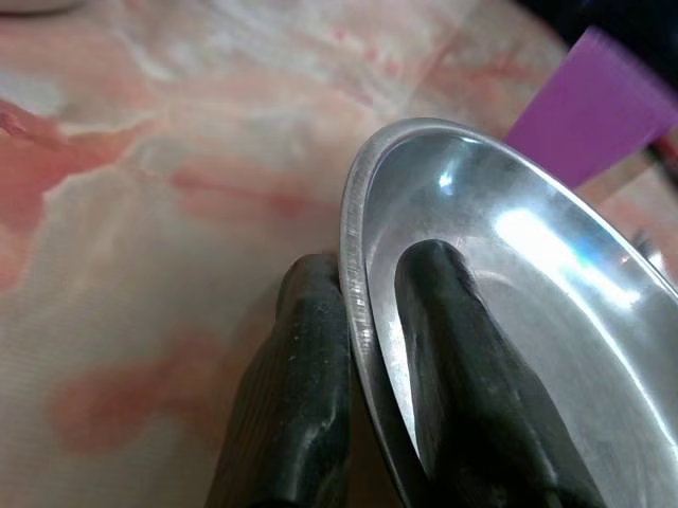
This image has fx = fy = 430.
the surface at x=601, y=104 behind the surface at x=131, y=140 (depth): 2.9 inches.
the surface at x=33, y=126 behind the surface at x=34, y=382 (depth): 1.4 inches.
the surface at x=40, y=57 behind the surface at x=81, y=405 (depth): 2.0 inches.
the surface at x=145, y=428 z-depth: 3.7 inches.
